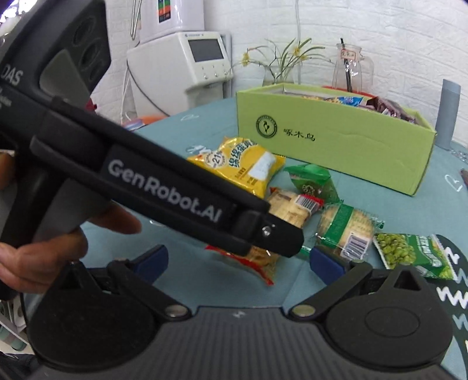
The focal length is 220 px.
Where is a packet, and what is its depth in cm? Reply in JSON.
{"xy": [311, 178], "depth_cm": 20.0}
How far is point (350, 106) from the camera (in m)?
0.217
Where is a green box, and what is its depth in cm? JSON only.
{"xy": [374, 147], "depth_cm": 22.3}
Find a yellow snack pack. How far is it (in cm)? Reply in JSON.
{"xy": [239, 160], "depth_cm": 22.4}
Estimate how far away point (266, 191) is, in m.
0.239
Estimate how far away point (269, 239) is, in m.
0.092
